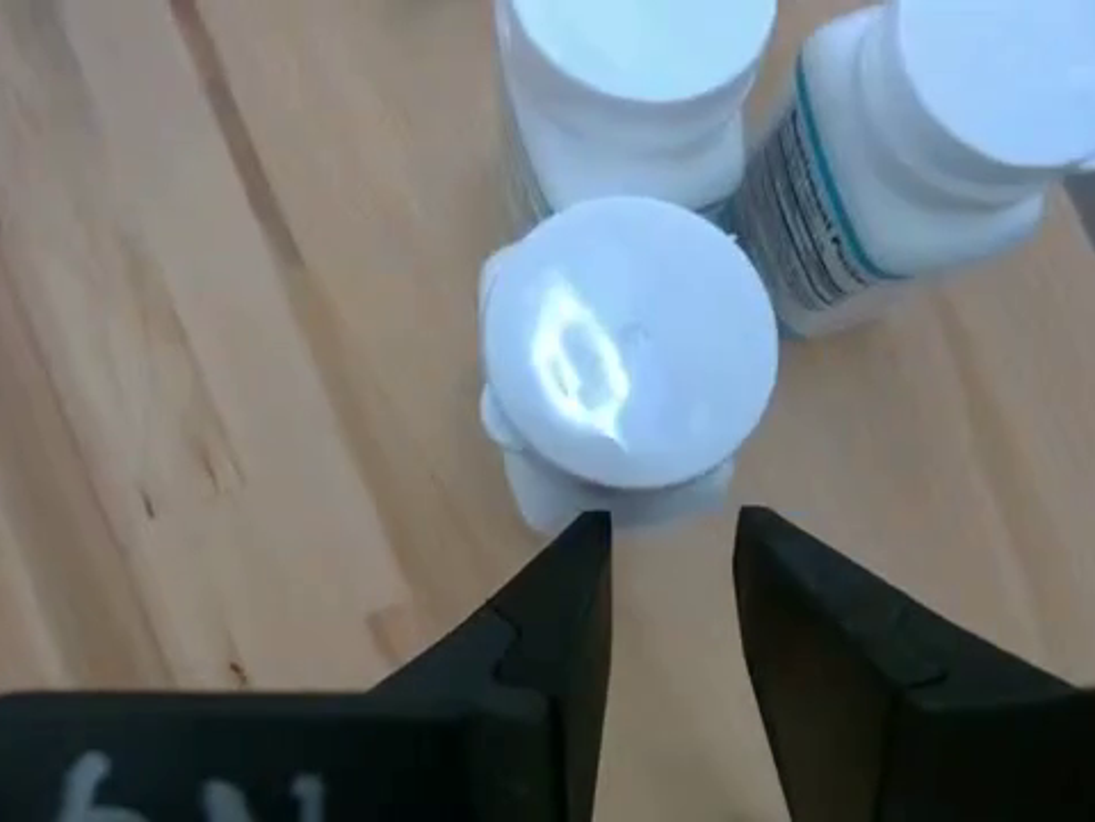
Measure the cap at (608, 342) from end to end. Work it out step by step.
Physical size ≈ 3.9 cm
Edge pixels: (482, 342), (776, 342)
Size in the image = 776 − 482 = 294 px
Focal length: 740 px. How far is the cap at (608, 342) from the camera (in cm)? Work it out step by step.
Depth = focal length × physical size / size in the image = 740 × 3.9 / 294 = 9.8 cm
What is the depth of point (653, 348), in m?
0.096
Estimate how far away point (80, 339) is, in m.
0.300
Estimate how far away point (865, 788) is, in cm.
6.4
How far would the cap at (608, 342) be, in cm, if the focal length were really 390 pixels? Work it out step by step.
Depth = focal length × physical size / size in the image = 390 × 3.9 / 294 = 5.2 cm
